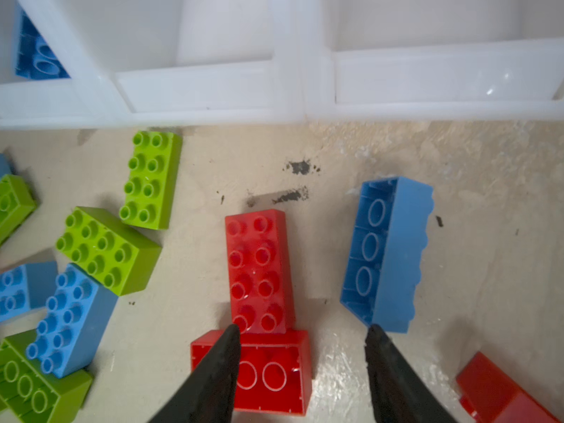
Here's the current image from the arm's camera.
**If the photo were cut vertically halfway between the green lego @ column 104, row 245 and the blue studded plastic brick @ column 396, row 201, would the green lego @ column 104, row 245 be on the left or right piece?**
left

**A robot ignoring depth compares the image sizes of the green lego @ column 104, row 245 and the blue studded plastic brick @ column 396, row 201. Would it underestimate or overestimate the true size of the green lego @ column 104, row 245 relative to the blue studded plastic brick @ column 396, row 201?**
underestimate

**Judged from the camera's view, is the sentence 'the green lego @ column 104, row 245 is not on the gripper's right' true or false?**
true

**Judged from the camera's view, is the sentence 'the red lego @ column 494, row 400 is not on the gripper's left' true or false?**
true

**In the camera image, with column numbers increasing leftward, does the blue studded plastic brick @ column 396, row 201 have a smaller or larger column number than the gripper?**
smaller

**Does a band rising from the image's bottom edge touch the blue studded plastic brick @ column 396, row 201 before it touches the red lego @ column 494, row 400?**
no

